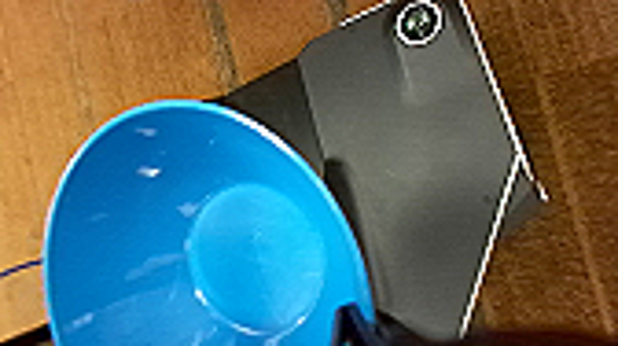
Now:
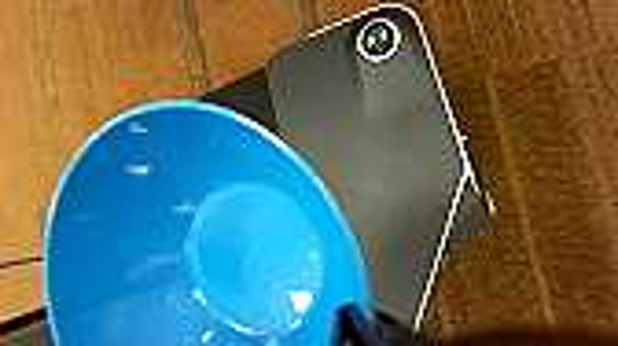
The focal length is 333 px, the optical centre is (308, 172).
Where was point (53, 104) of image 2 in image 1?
[86, 116]
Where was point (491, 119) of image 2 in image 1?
[541, 123]
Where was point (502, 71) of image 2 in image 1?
[553, 71]
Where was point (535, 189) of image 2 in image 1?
[592, 196]
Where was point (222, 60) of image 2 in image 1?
[252, 67]
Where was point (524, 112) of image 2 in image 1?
[580, 112]
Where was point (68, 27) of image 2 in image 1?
[97, 40]
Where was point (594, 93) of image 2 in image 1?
out of view
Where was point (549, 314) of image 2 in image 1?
[611, 327]
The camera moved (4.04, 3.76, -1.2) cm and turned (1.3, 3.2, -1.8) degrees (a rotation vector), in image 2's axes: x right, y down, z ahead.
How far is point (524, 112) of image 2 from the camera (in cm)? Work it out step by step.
In image 1: (580, 112)
Lens distortion: small
Without the rotation = (580, 112) rotated by (-1.3, -3.2, 1.8) degrees = (551, 130)
Disparity in x = 551 - 524 = 27 px
Pixels from centre = 551 - 308 = 243 px
Depth = (focal length · move right - pixels from centre · move ahead) / disparity = (333 · 4.04 - 243 · (-1.2)) / 27 = (1345.32 - (-291.6)) / 27 = 1636.92 / 27 = 60.6 cm
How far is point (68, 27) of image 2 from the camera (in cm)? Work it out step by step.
In image 1: (97, 40)
Lens distortion: small
Without the rotation = (97, 40) rotated by (-1.3, -3.2, 1.8) degrees = (76, 37)
Disparity in y = 37 - 27 = 10 px
Pixels from centre = 37 - 172 = -135 px
Depth = (focal length · move down - pixels from centre · move ahead) / disparity = (333 · 3.76 - (-135) · (-1.2)) / 10 = (1252.08 - 162) / 10 = 1090.08 / 10 = 109.0 cm
